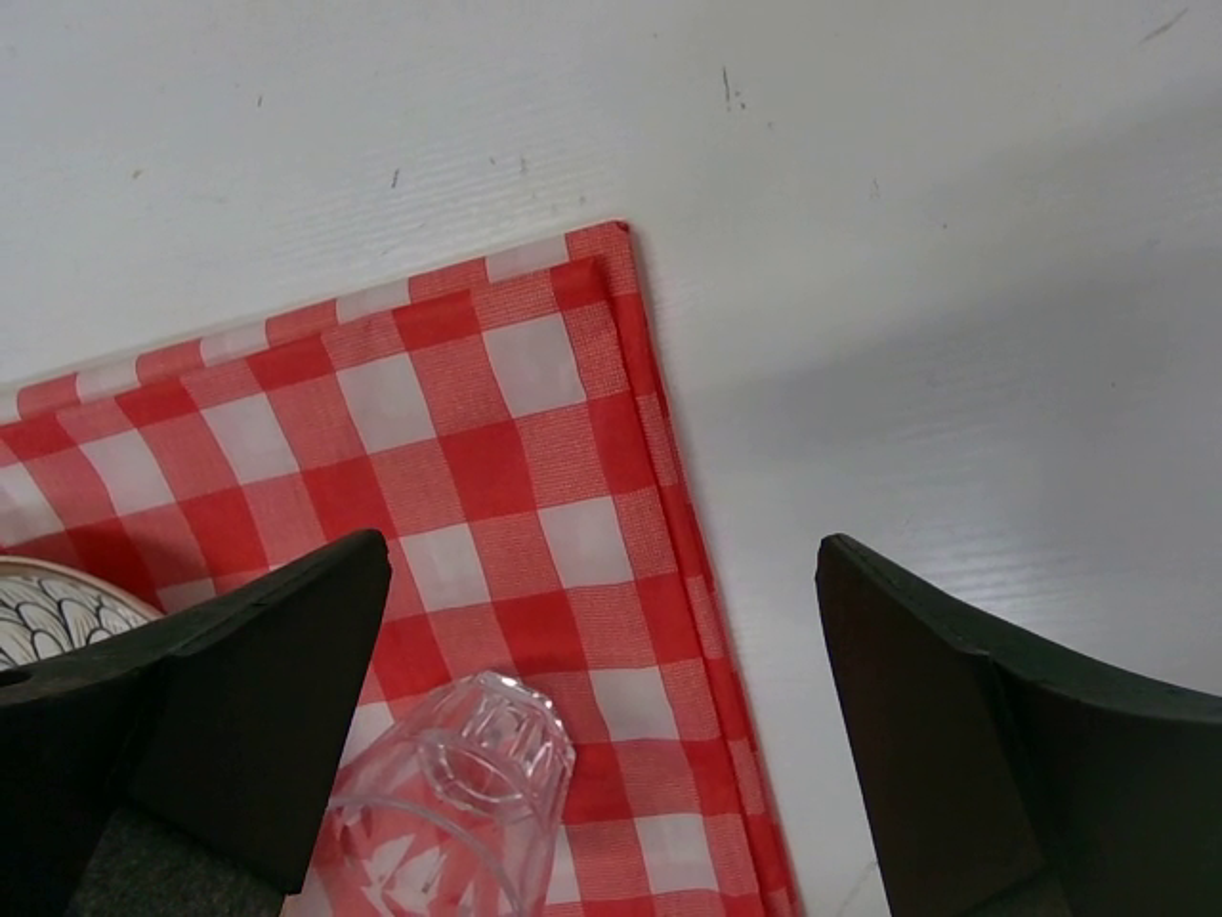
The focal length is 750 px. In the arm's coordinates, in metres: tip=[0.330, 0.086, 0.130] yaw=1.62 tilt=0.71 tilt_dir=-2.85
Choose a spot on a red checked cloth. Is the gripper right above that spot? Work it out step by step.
Red checked cloth: at (468, 409)
Going straight down, the gripper lands at: (680, 452)
Gap right in the picture: about -0.072 m
Gap up in the picture: about 0.014 m
Picture right, in the arm's axes = (cos(yaw), sin(yaw)) = (cos(1.62), sin(1.62)) = (-0.049, 0.999)
Picture up, in the arm's axes = (-sin(yaw), cos(yaw)) = (-0.999, -0.049)
Move = gap right * picture right + gap up * picture up = -0.072 * (-0.049, 0.999) + 0.014 * (-0.999, -0.049) = (-0.010, -0.073) m
Target = tip + move = (0.330, 0.086) + (-0.010, -0.073) = (0.320, 0.013) m
Length of the move = sqrt((-0.010)^2 + (-0.073)^2) = 0.074 m
Lined up (within 0.02 m)? 0.074 >= 0.02, so no
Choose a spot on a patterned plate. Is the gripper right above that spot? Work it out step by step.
Patterned plate: at (58, 610)
Going straight down, the gripper lands at: (680, 452)
Gap right in the picture: about -0.254 m
Gap up in the picture: about -0.073 m
Picture right, in the arm's axes = (cos(yaw), sin(yaw)) = (cos(1.62), sin(1.62)) = (-0.049, 0.999)
Picture up, in the arm's axes = (-sin(yaw), cos(yaw)) = (-0.999, -0.049)
Move = gap right * picture right + gap up * picture up = -0.254 * (-0.049, 0.999) + (-0.073) * (-0.999, -0.049) = (0.085, -0.250) m
Target = tip + move = (0.330, 0.086) + (0.085, -0.250) = (0.415, -0.164) m
Length of the move = sqrt(0.085^2 + (-0.250)^2) = 0.264 m
Lined up (within 0.02 m)? 0.264 >= 0.02, so no
